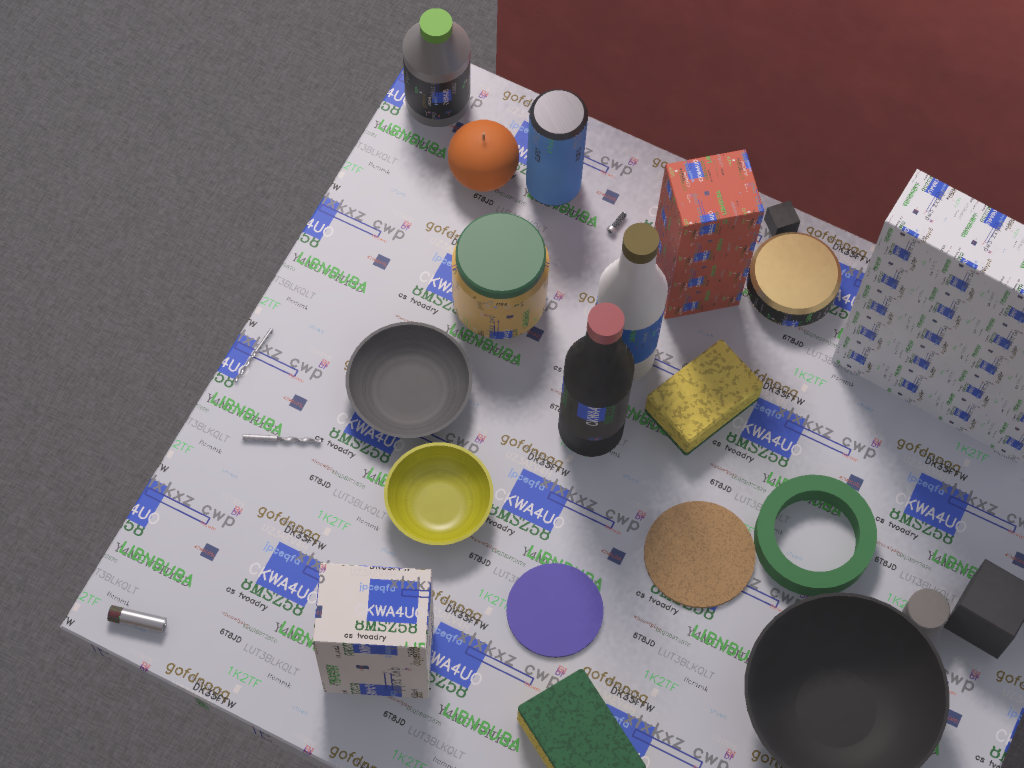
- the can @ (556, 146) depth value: 1.94 m
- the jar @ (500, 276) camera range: 1.91 m
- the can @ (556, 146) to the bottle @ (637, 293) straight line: 0.19 m
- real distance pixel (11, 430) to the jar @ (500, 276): 1.15 m
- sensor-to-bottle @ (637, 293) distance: 1.83 m
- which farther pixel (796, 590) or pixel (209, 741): pixel (209, 741)
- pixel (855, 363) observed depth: 1.97 m
